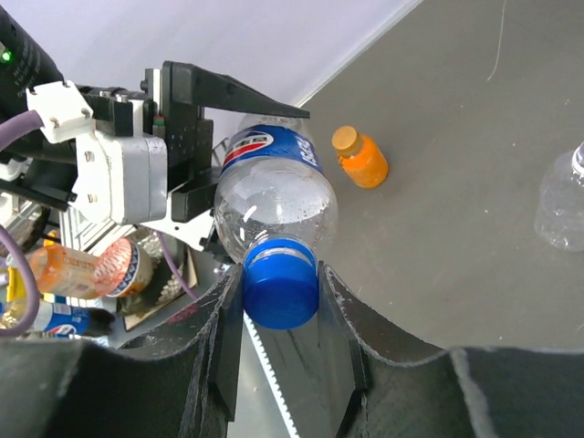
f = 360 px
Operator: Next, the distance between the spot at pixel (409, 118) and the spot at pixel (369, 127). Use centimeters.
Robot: 7.0 centimeters
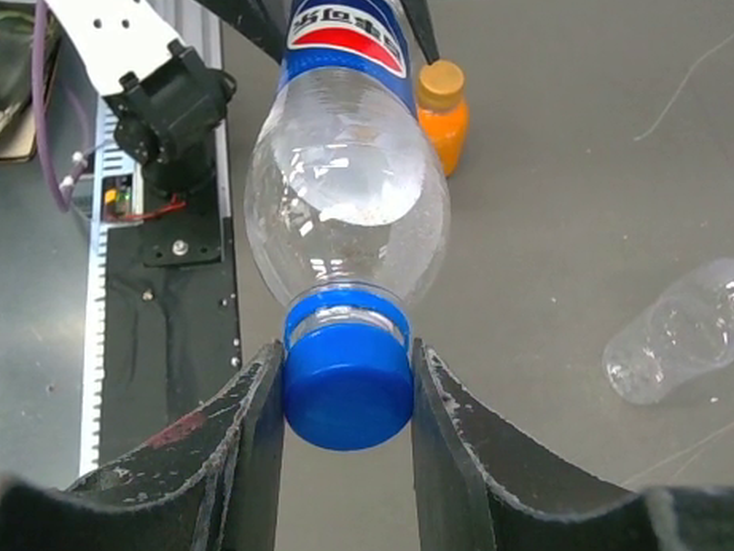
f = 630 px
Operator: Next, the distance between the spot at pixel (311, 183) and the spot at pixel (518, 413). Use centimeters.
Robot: 41.5 centimeters
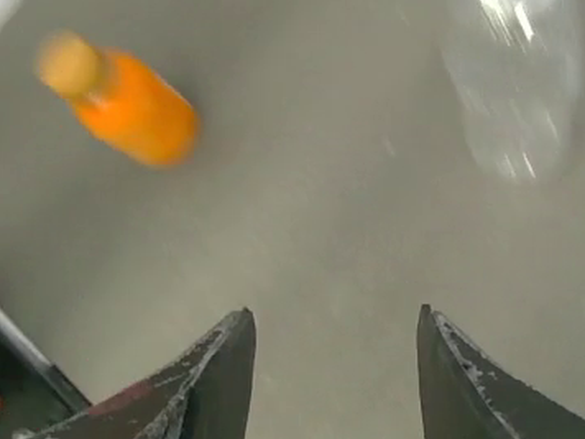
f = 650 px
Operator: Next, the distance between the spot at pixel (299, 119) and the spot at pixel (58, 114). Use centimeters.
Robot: 22.8 centimeters
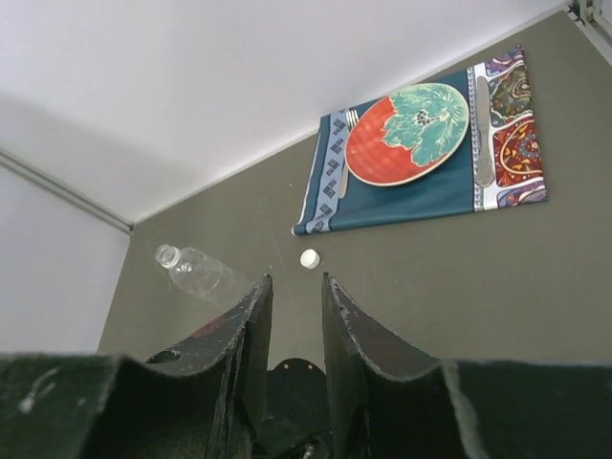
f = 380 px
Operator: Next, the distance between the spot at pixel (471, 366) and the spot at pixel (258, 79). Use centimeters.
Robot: 80.5 centimeters
